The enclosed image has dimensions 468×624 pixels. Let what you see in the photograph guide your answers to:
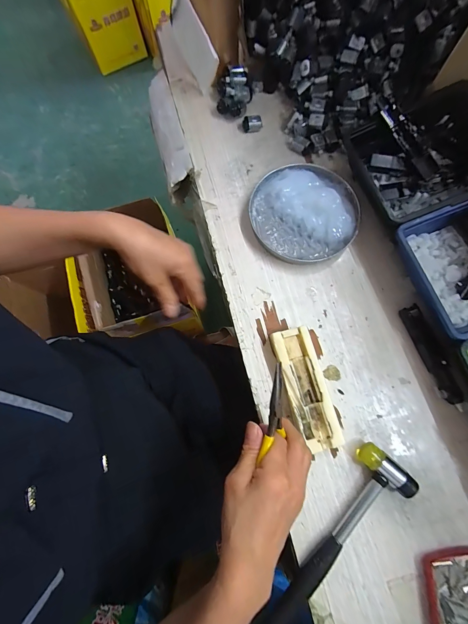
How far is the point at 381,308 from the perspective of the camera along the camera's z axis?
0.364m

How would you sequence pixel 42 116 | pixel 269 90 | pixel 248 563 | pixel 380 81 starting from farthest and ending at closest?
pixel 42 116 → pixel 269 90 → pixel 380 81 → pixel 248 563

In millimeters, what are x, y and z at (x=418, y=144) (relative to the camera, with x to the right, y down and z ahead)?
(233, -211, 364)

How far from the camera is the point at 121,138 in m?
1.304

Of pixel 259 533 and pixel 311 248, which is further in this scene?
pixel 311 248

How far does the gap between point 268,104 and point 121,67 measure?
137.3 cm

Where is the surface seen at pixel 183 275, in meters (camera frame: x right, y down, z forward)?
(-0.056, -0.039, 0.315)

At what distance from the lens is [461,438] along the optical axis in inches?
12.52

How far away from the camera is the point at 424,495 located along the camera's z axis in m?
0.309

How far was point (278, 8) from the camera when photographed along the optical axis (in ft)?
1.422

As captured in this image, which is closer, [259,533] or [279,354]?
[259,533]

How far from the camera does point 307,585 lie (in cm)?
27.4

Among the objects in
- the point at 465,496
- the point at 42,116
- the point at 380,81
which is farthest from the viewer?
the point at 42,116

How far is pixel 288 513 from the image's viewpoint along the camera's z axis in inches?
8.64

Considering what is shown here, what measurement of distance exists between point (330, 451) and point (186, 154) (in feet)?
1.468

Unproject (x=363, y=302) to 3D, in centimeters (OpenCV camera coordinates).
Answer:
(16.9, -1.1, 36.6)

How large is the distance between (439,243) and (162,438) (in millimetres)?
433

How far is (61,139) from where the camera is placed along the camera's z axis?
1.236 meters

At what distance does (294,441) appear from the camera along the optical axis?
0.853 feet

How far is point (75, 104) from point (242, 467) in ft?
5.878

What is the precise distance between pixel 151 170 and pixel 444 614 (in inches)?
61.12

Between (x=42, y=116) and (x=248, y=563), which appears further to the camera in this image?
(x=42, y=116)

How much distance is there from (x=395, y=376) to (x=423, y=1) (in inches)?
20.11
